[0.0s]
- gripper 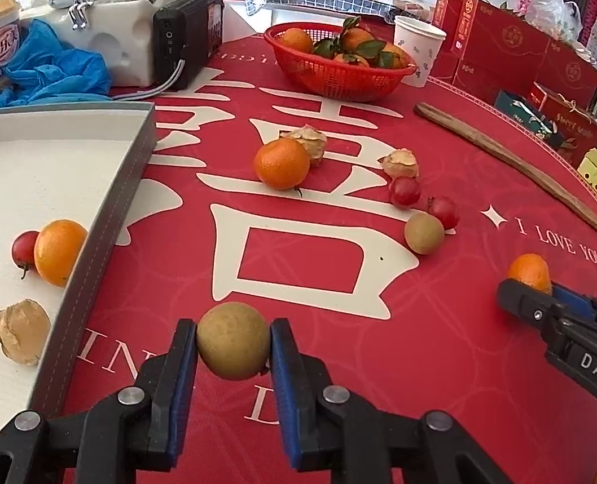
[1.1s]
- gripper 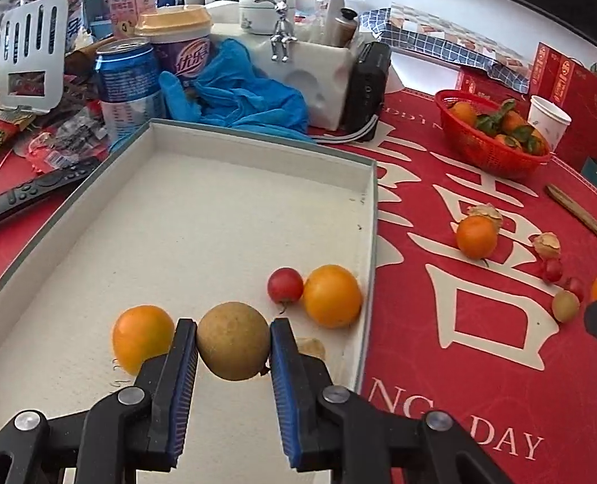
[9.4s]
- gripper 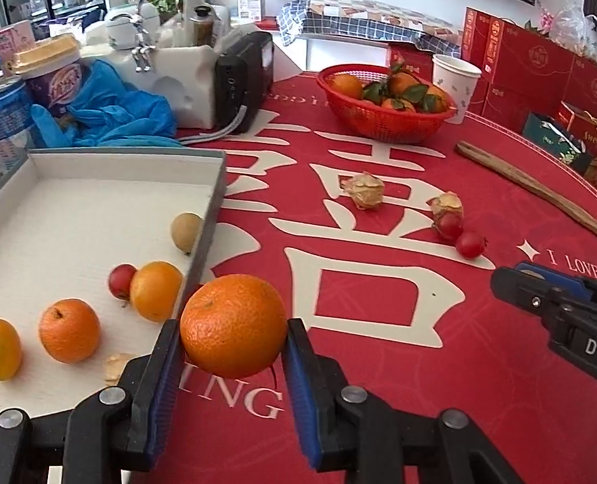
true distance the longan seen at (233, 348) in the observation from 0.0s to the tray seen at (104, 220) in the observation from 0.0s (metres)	0.110
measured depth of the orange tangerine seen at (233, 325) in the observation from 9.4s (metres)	0.098
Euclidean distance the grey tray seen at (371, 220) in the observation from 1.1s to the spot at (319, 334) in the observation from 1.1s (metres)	0.084
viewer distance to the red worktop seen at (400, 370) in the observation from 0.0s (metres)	0.163
